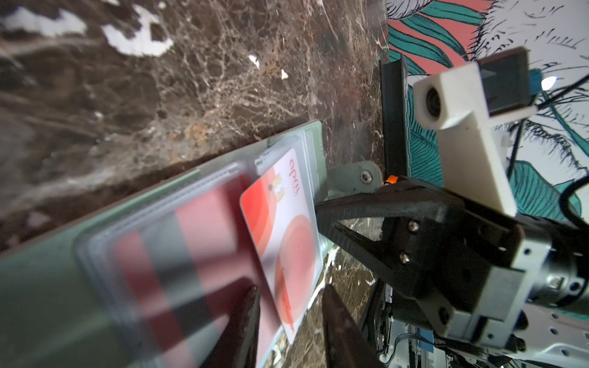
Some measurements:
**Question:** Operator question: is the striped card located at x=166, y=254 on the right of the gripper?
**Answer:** nope

